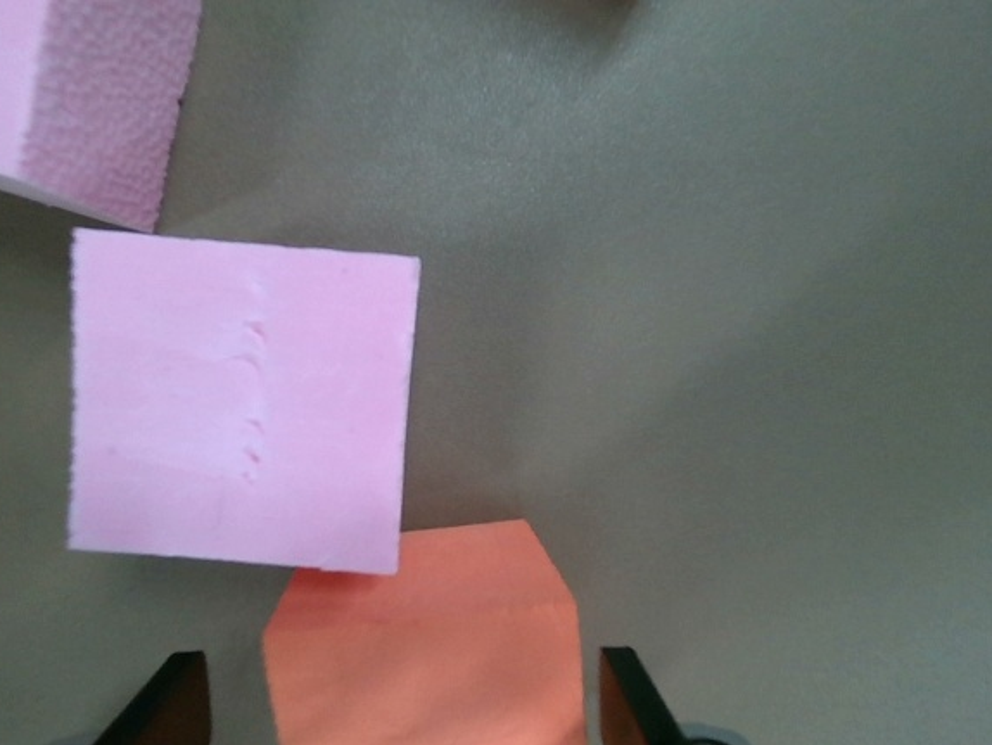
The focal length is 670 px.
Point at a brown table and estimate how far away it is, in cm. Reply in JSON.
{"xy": [721, 346], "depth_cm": 18.5}
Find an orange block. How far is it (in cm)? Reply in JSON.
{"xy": [429, 676], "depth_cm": 12.8}
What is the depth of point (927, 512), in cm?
19.3
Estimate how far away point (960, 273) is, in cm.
18.5
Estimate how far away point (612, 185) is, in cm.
17.9
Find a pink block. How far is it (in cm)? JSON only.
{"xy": [241, 410], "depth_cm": 12.3}
